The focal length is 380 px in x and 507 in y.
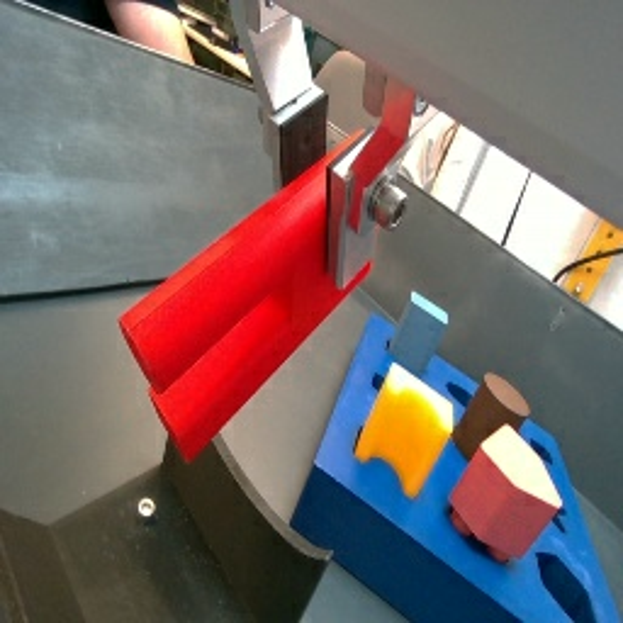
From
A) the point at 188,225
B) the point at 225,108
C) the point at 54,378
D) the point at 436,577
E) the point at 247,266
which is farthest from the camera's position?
the point at 225,108

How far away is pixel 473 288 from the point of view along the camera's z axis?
1.769 ft

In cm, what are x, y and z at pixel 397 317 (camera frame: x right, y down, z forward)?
(14.5, 0.7, 59.2)

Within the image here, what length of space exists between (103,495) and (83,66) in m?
0.32

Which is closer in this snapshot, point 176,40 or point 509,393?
point 509,393

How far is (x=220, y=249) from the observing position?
114 millimetres

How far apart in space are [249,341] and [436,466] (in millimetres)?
226

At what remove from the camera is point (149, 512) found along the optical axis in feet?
0.74

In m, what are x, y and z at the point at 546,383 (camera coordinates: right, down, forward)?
(0.314, 0.070, 0.489)

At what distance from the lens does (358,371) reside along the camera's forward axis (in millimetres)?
351

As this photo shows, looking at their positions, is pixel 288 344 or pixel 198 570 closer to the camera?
pixel 288 344

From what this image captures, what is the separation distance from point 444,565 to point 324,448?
93 mm

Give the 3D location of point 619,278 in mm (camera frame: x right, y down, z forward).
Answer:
(428, -33, 511)

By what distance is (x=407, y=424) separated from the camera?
26.6cm

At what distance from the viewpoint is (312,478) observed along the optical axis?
25.7cm

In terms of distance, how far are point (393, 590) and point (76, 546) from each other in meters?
0.20

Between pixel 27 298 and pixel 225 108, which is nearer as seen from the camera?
pixel 27 298

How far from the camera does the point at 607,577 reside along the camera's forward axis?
0.38m

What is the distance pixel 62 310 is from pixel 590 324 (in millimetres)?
583

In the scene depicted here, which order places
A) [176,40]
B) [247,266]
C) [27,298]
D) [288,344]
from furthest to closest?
[176,40] > [27,298] > [288,344] > [247,266]

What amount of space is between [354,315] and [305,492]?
1.021 feet

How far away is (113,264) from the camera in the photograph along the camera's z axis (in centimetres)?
37.0

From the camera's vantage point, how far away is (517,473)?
0.791ft
